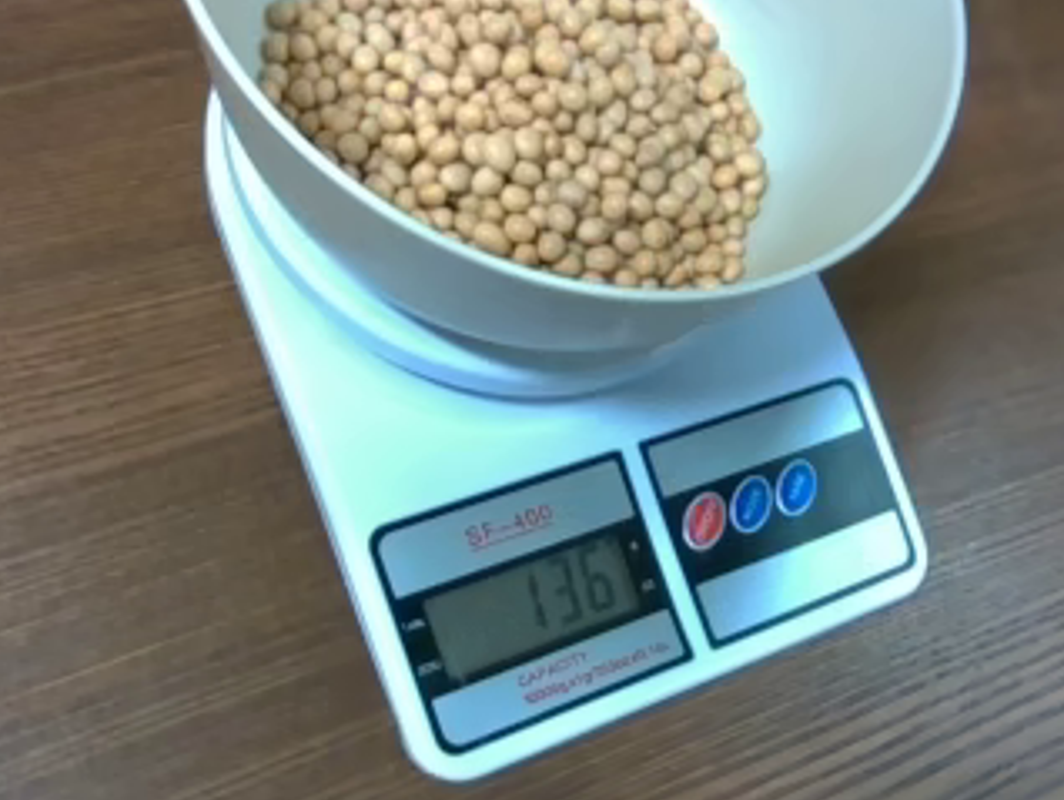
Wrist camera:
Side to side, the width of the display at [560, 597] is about 2.0cm.
